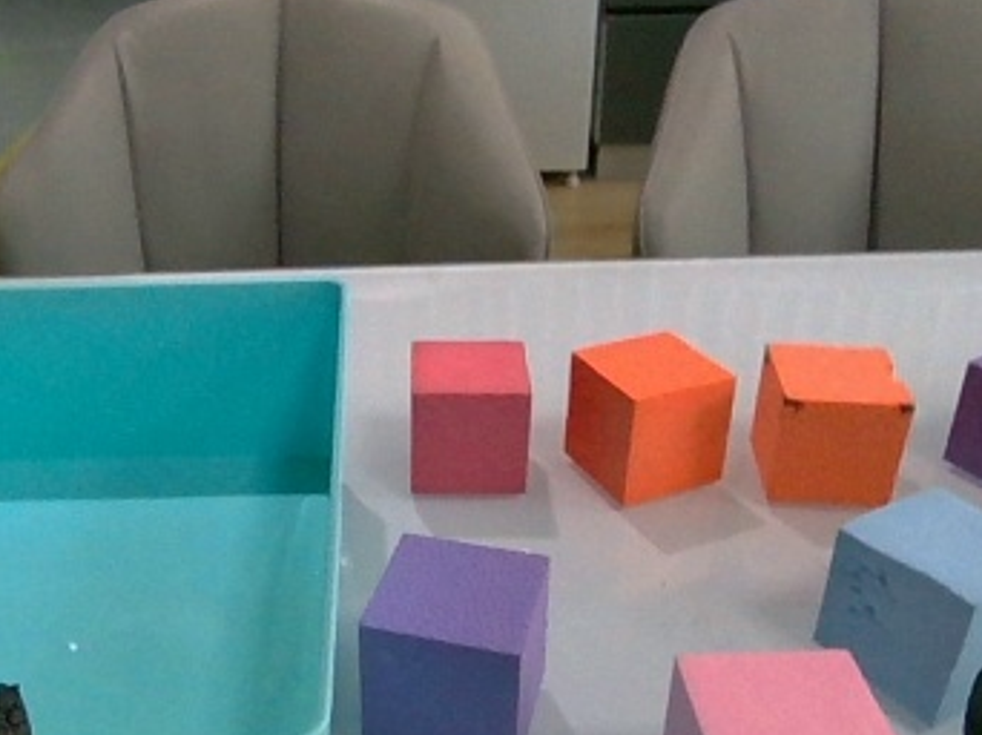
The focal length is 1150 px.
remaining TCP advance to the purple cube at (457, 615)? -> 9.5 inches
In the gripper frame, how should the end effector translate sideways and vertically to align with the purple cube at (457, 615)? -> right: 1.0 inches, then down: 7.4 inches
